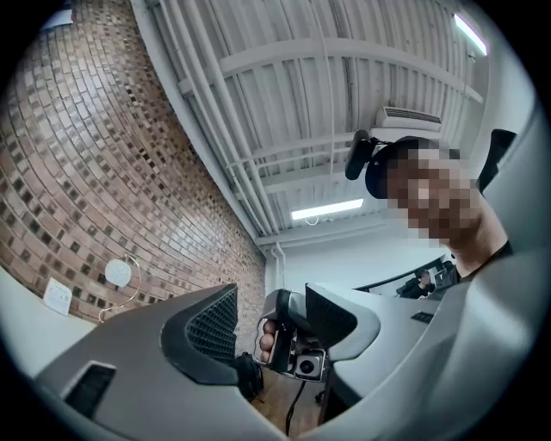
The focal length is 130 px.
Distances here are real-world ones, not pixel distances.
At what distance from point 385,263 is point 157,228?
3.814 meters

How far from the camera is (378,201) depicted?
247.9 centimetres

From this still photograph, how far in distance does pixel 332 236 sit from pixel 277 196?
60.01 inches

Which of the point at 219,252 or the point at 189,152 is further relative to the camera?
the point at 219,252

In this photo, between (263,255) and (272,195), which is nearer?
(272,195)

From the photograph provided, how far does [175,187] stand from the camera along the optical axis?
0.928m

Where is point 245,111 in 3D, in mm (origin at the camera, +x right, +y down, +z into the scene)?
(-318, -1365, 1387)

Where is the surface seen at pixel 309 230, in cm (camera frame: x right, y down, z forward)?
(86.6, 29.4, 280.6)

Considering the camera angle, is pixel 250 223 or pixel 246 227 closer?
pixel 246 227

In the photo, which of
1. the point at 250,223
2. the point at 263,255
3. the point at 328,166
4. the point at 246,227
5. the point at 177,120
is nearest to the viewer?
the point at 177,120

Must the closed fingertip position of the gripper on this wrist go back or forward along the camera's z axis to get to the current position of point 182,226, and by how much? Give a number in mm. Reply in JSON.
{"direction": "forward", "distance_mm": 863}

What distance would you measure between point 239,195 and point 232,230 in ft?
2.008

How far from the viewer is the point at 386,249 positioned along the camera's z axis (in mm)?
2401

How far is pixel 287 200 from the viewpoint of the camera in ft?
8.399

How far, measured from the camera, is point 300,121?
4.858 feet

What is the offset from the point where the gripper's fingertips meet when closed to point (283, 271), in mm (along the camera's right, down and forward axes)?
(281, 1149, 2609)

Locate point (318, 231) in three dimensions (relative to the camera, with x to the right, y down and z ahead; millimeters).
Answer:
(1044, 309, 2740)

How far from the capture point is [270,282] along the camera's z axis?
9.322 ft

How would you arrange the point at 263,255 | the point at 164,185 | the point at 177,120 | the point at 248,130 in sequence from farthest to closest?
the point at 263,255 → the point at 248,130 → the point at 177,120 → the point at 164,185

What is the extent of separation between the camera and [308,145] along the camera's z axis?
59.61 inches

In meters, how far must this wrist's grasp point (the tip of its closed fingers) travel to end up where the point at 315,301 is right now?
0.040

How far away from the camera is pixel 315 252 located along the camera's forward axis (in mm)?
2894

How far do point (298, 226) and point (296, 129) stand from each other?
86.09 inches

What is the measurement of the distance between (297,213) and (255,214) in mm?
733

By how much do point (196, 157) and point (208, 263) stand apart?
3.754 ft

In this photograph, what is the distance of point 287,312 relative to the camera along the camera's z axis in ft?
0.331

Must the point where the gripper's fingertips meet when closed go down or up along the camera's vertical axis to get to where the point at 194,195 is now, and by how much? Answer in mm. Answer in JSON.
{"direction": "up", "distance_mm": 262}
